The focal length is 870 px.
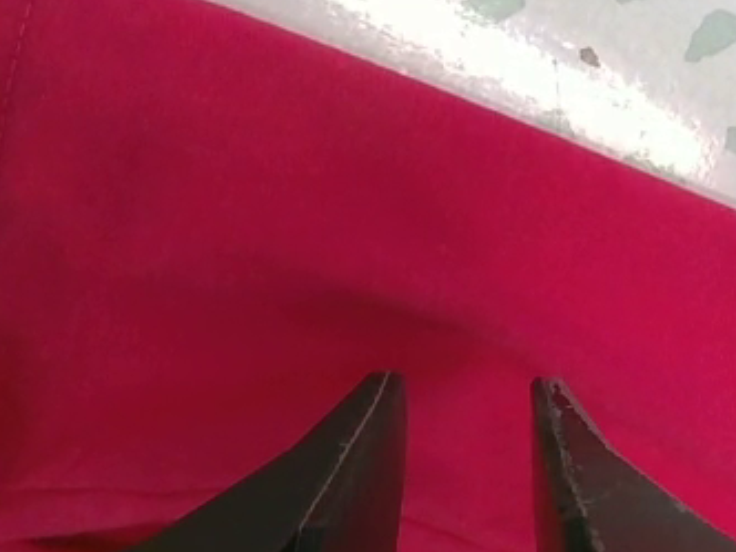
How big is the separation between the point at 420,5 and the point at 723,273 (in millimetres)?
90

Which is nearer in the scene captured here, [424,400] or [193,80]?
[193,80]

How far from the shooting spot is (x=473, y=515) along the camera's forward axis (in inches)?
7.58

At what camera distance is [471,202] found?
17.1 cm

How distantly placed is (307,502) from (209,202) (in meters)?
0.08

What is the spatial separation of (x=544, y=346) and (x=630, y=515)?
99 millimetres

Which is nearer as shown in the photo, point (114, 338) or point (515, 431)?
point (114, 338)

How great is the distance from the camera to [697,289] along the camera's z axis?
0.19m

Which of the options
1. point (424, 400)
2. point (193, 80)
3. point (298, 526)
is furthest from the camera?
point (424, 400)

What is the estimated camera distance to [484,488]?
0.19 m

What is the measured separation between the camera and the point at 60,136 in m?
0.15

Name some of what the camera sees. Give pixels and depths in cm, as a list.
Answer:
- flat pink cloth (233, 200): 16.3 cm

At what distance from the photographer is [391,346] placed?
7.05 inches

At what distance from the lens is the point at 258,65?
6.25 inches

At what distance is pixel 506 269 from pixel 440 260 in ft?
0.05

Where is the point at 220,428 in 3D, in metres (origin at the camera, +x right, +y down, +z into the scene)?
(-0.028, 0.030, 0.175)

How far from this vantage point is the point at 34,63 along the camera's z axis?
5.92 inches

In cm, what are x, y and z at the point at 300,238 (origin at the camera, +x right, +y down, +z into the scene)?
(-1.2, -0.7, 16.7)
